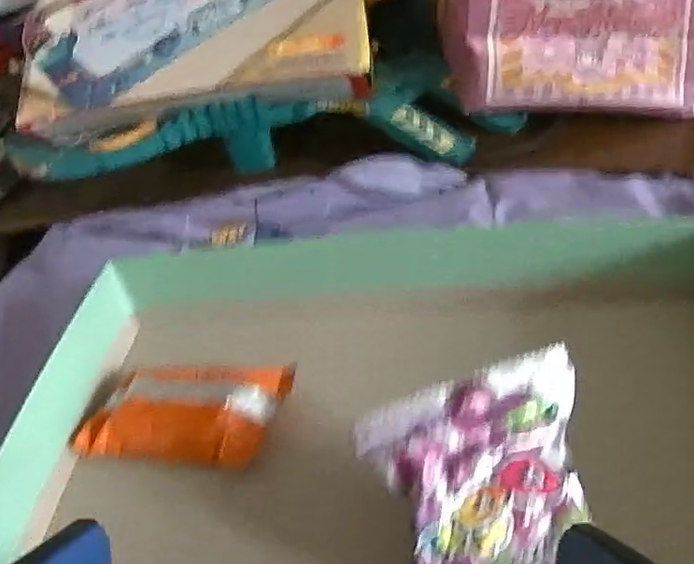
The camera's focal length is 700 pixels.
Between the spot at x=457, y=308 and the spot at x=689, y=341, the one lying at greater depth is the spot at x=457, y=308.
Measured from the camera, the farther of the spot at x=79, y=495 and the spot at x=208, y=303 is the spot at x=208, y=303.
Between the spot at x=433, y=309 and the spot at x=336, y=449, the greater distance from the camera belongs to the spot at x=433, y=309.
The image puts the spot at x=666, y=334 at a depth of 36.2cm.
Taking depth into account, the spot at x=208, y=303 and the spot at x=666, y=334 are 27.8cm apart.
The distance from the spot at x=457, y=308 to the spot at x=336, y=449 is 11.8cm.
